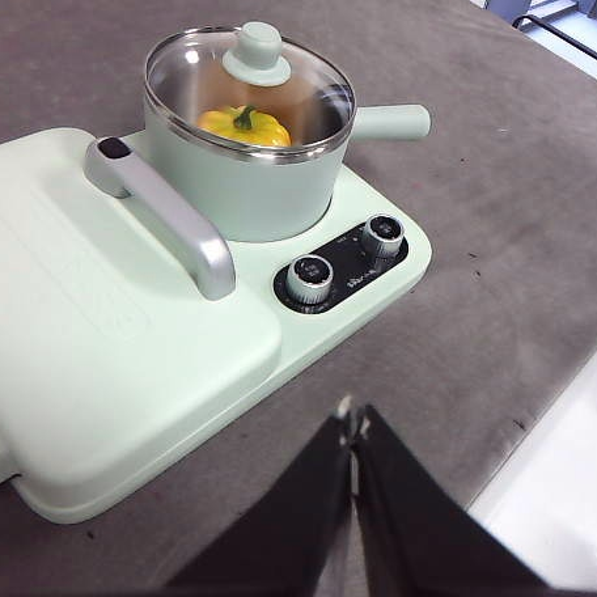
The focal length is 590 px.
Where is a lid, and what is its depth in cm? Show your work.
Pixel: (203, 70)
Opposite edges: (145, 88), (351, 88)
Apparent size = 351 - 145 = 206 px
Physical size ≈ 15.2 cm
Distance = focal length * physical size / apparent size = 590 * 15.2 / 206 = 43.5 cm
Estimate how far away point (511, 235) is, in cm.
63.5
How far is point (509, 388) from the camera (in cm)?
50.0
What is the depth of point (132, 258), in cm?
38.7
